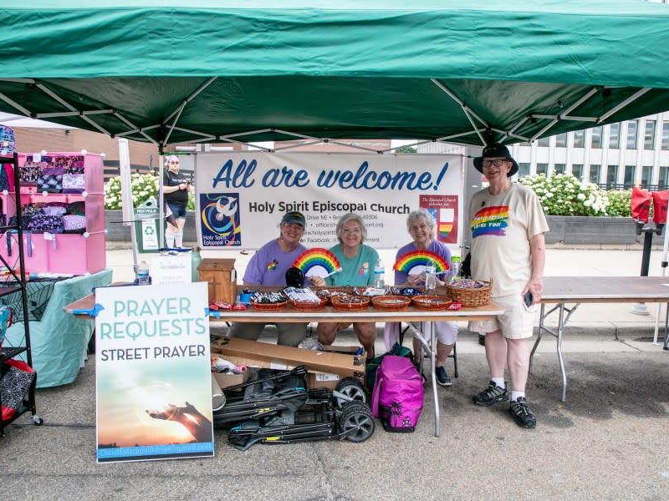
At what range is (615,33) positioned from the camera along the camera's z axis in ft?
7.36

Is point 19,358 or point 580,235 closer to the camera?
point 19,358

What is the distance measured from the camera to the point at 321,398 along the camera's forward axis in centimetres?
342

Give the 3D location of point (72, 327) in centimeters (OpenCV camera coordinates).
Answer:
(-206, 61, 398)

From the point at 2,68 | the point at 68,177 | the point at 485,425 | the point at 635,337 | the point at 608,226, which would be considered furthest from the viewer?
the point at 608,226

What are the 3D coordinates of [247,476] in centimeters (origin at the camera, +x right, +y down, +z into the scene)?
(-48, 125, 278)

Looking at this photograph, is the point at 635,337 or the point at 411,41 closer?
the point at 411,41

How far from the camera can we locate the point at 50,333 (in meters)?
3.87

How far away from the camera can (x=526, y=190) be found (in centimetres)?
341

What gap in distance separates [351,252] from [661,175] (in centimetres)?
3321

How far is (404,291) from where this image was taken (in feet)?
11.4

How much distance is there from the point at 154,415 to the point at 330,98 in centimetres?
250

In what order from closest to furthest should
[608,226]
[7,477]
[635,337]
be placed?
[7,477] < [635,337] < [608,226]

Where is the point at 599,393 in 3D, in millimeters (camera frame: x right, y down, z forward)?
(2120, 1148, 3959)

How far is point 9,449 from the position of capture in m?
3.07

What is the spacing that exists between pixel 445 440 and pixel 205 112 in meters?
3.13

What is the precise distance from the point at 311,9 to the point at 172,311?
1818 millimetres

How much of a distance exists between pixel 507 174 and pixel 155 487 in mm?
2973

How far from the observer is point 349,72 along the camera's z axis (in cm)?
223

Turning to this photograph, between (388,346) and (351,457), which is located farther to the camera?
(388,346)

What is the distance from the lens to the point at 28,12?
7.09 feet

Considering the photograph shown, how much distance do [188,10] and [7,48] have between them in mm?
785

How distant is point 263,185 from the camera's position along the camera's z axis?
16.2 feet
